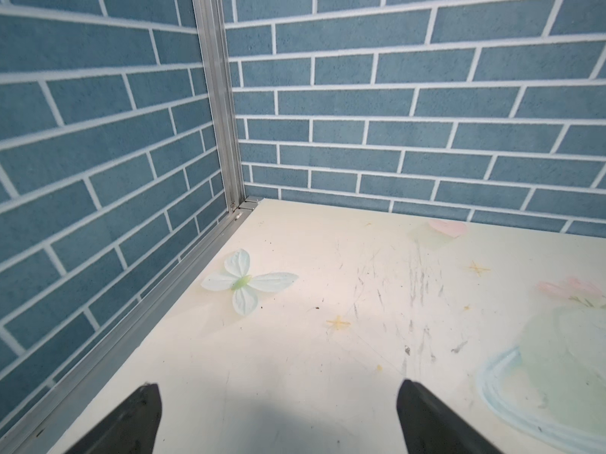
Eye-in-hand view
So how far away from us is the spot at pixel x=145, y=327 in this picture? Roughly 277 millimeters from the viewpoint.
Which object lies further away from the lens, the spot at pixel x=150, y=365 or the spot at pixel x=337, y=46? Looks like the spot at pixel x=337, y=46.
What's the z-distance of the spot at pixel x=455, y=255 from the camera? 348 millimeters.
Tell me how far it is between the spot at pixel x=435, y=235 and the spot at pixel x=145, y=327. My estimate is 400 millimeters.
